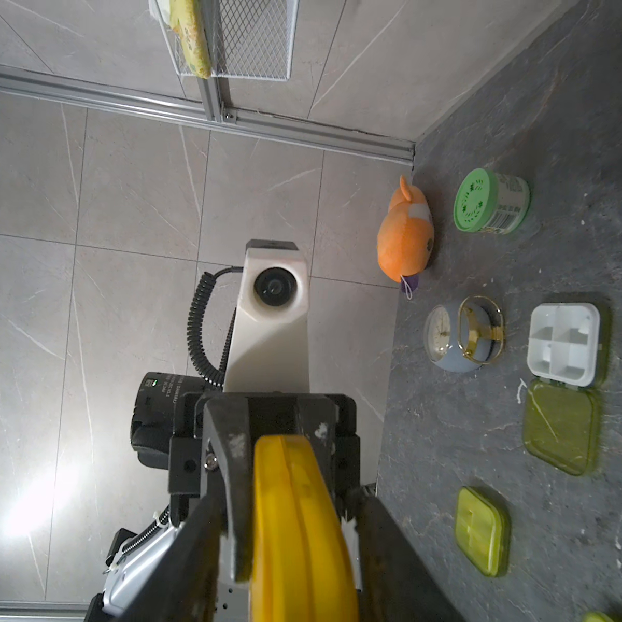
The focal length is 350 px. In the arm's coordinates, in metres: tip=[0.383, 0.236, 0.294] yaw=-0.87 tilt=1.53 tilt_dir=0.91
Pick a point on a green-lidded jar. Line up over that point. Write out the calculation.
Green-lidded jar: pixel (492, 195)
Spot straight below the gripper: (322, 513)
Offset right in the image ≈ -0.007 m (measured parallel to the ground, though from here the point appears right of the landing spot)
Offset up in the image ≈ 0.337 m
Image right, in the arm's axes = (cos(yaw), sin(yaw)) = (cos(-0.87), sin(-0.87)) = (0.645, -0.764)
Image up, in the arm's axes = (-sin(yaw), cos(yaw)) = (0.764, 0.645)
Move = offset right × image right + offset up × image up = -0.007 × (0.645, -0.764) + 0.337 × (0.764, 0.645) = (0.253, 0.223) m
Target = tip + move = (0.383, 0.236) + (0.253, 0.223) = (0.636, 0.459) m
Length of the move = √(0.253² + 0.223²) = 0.337 m
Lined up already (within 0.02 m)? 0.337 ≥ 0.02, so no
